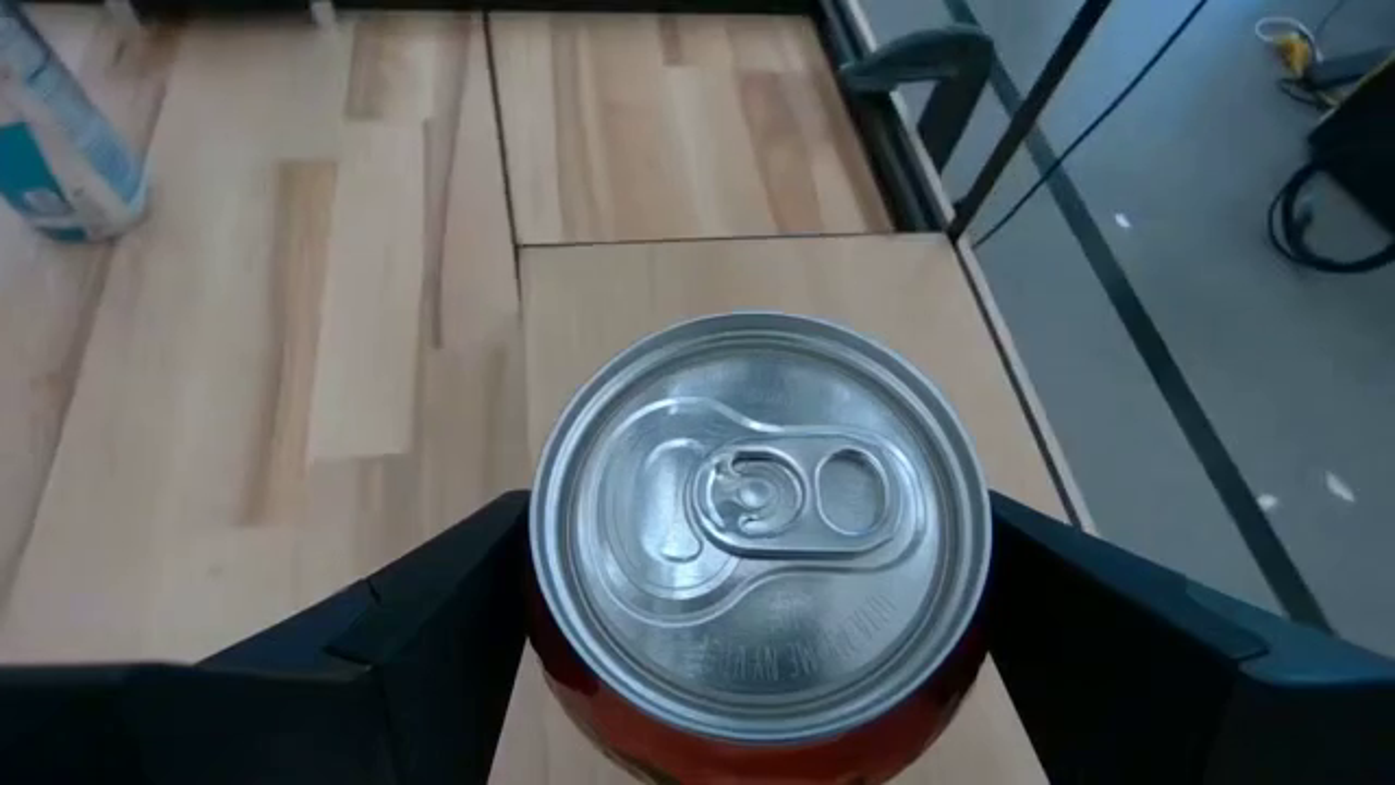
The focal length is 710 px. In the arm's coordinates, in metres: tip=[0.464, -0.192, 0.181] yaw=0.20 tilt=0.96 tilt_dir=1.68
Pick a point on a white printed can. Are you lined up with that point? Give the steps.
White printed can: at (70, 166)
Going straight down, the gripper lands at: (759, 515)
Offset right in the picture ≈ -0.260 m
Offset up in the picture ≈ 0.200 m
Picture right, in the arm's axes = (cos(yaw), sin(yaw)) = (cos(0.20), sin(0.20)) = (0.980, 0.199)
Picture up, in the arm's axes = (-sin(yaw), cos(yaw)) = (-0.199, 0.980)
Move = offset right × picture right + offset up × picture up = -0.260 × (0.980, 0.199) + 0.200 × (-0.199, 0.980) = (-0.295, 0.144) m
New position = tip + move = (0.464, -0.192) + (-0.295, 0.144) = (0.169, -0.048) m
Distance to move = √((-0.295)² + 0.144²) = 0.328 m
Lined up (within 0.02 m)? 0.328 ≥ 0.02, so no
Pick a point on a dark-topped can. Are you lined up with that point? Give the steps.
Dark-topped can: at (763, 546)
Going straight down, the gripper lands at: (759, 515)
Offset right in the picture ≈ -0.005 m
Offset up in the picture ≈ -0.015 m
Picture right, in the arm's axes = (cos(yaw), sin(yaw)) = (cos(0.20), sin(0.20)) = (0.980, 0.199)
Picture up, in the arm's axes = (-sin(yaw), cos(yaw)) = (-0.199, 0.980)
Move = offset right × picture right + offset up × picture up = -0.005 × (0.980, 0.199) + (-0.015) × (-0.199, 0.980) = (-0.002, -0.016) m
New position = tip + move = (0.464, -0.192) + (-0.002, -0.016) = (0.462, -0.208) m
Distance to move = √((-0.002)² + (-0.016)²) = 0.016 m
Lined up (within 0.02 m)? 0.016 < 0.02, so yes
